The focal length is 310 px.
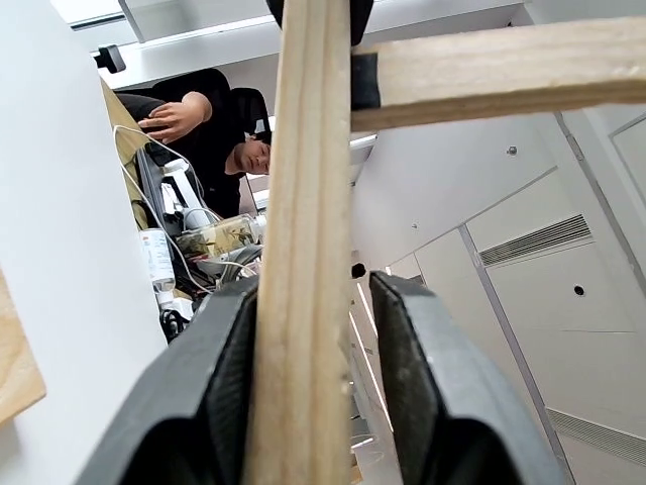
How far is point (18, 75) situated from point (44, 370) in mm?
307

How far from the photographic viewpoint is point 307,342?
0.077 metres

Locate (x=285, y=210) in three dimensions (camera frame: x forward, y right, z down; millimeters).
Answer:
(89, -11, -15)

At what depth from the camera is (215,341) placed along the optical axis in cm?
6.4

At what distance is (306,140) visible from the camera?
97 mm

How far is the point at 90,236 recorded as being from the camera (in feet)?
1.174

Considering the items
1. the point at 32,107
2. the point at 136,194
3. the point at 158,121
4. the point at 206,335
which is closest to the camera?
the point at 206,335

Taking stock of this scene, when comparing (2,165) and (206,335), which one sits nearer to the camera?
(206,335)

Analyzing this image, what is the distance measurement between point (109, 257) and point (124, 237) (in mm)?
68

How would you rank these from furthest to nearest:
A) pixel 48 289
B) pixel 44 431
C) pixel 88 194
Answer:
pixel 88 194, pixel 48 289, pixel 44 431

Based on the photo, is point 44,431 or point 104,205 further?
point 104,205

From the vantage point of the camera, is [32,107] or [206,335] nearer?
[206,335]

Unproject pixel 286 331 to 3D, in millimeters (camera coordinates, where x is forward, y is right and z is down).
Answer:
(78, -9, 18)

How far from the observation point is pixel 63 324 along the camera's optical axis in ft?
0.883

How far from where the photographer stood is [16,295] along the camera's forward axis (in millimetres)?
229

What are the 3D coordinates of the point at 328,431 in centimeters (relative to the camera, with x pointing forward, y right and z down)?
(7.1, 0.1, 4.0)

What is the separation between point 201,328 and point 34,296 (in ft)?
0.900

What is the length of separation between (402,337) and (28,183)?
37.1cm

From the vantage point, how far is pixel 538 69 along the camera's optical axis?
10.7cm

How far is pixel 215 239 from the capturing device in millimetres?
625

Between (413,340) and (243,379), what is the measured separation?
0.039 meters

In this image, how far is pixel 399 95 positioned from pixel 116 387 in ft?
1.206

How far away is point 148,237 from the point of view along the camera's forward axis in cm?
49.6
